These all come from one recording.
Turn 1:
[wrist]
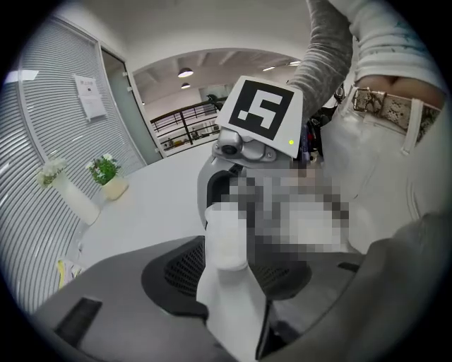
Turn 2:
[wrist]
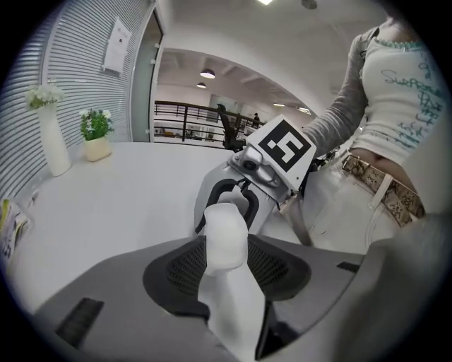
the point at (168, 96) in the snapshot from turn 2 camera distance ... 3.476 m
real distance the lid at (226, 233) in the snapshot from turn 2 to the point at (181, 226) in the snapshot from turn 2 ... 0.116 m
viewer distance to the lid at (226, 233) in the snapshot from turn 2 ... 0.105 m
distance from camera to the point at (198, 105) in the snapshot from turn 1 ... 2.369 m
